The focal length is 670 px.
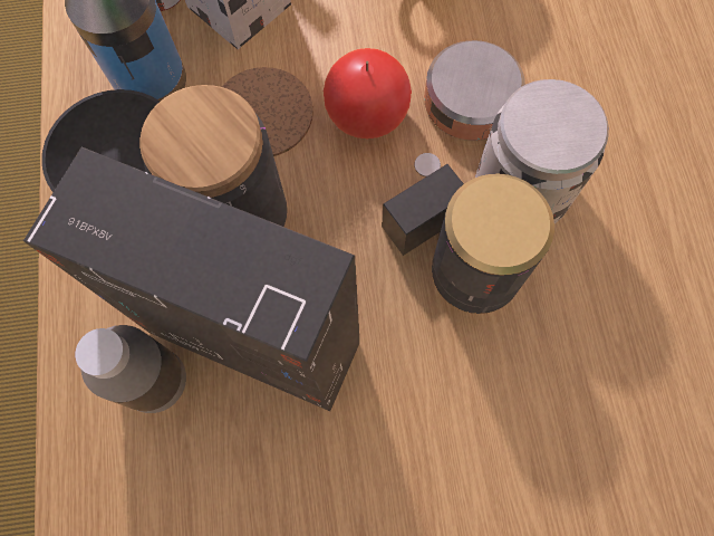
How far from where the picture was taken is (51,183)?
0.546m

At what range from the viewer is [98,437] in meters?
0.516

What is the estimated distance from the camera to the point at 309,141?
1.953ft

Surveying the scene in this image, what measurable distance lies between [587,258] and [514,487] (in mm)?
196

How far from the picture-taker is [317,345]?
0.333 meters

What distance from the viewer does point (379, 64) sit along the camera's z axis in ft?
1.772

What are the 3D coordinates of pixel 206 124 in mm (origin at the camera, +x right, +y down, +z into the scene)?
(-101, -97, 449)

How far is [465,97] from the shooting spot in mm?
567

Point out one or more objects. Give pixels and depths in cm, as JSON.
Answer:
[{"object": "bottle", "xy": [131, 369], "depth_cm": 43.7}, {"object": "can", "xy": [491, 242], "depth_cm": 44.4}, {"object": "box", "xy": [420, 209], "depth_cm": 52.0}]

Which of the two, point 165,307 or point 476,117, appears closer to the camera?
point 165,307

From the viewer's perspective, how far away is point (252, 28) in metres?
0.621

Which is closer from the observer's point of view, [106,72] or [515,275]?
[515,275]

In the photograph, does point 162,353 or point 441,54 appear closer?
point 162,353

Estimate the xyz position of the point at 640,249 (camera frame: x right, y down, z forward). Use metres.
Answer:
(0.238, -0.015, 0.557)

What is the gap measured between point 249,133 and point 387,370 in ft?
0.699

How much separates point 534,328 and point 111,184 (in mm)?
343

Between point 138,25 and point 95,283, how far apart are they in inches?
9.31

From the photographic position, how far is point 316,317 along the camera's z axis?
32.7 cm
